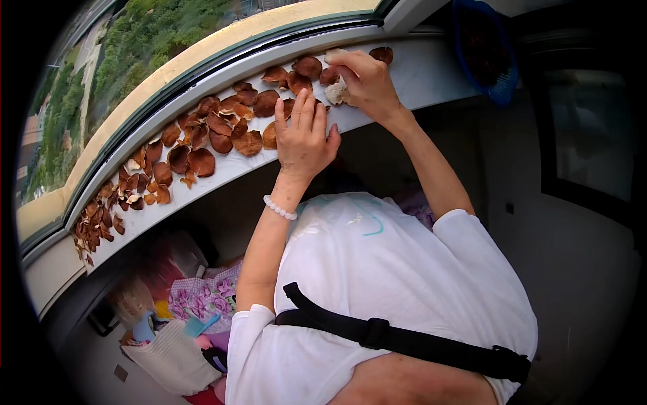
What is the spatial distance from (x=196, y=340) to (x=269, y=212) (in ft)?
3.471

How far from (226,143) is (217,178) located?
6.5cm

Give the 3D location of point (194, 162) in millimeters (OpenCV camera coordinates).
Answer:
(-239, -71, 293)

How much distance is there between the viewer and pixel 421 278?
19.9 centimetres

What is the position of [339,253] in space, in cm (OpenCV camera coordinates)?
(0.8, 6.6, 26.8)

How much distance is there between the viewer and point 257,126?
30.8cm

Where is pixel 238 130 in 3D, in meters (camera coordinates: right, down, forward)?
(-0.151, -0.116, 0.288)

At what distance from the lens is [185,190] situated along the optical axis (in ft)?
1.006

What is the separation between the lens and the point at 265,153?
1.062 feet

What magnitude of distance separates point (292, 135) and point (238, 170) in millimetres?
116

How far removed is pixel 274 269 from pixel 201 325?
0.867 meters

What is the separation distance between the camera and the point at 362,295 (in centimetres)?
19.4

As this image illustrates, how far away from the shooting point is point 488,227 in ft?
5.386

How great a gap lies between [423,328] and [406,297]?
38 mm

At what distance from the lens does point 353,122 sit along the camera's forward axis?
34.0 centimetres

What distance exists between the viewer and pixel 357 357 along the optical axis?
0.445 ft

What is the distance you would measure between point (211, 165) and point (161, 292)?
977mm

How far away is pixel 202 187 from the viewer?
1.030ft
